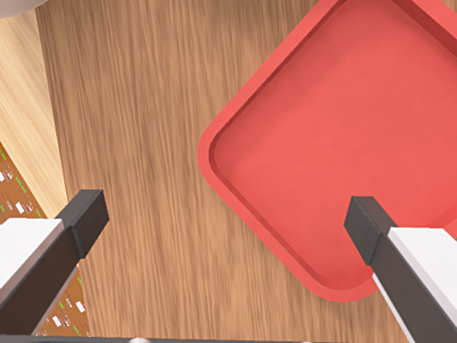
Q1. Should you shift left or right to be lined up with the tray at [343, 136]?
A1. The answer is right.

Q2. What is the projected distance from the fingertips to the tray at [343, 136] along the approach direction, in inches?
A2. About 1.7 inches, forward only.

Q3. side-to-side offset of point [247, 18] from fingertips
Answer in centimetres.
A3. 1.1 centimetres to the right, roughly.

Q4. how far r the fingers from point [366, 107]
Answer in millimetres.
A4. About 94 millimetres.

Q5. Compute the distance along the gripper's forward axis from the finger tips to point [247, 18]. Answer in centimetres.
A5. About 8.4 centimetres.

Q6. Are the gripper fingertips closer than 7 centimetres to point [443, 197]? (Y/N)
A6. N

